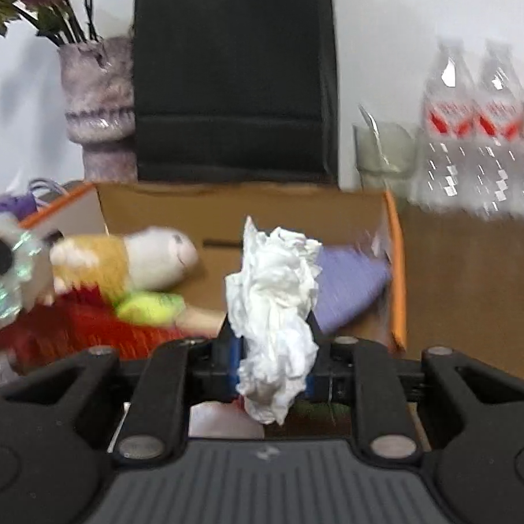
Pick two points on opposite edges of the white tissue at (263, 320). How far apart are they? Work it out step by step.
True size: about 2.0 cm
Endpoints: (228, 319), (306, 322)
Apparent size = sqrt((306 - 228)^2 + (322 - 319)^2) = 78 px
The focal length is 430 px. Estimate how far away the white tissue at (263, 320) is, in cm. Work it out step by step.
Distance = focal length * true size / apparent size = 430 * 2.0 / 78 = 11.0 cm
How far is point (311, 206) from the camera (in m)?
0.42
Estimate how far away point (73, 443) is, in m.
0.05
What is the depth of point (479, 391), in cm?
7.5
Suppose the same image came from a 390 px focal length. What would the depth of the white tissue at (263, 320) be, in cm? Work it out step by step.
Distance = focal length * true size / apparent size = 390 * 2.0 / 78 = 10.0 cm
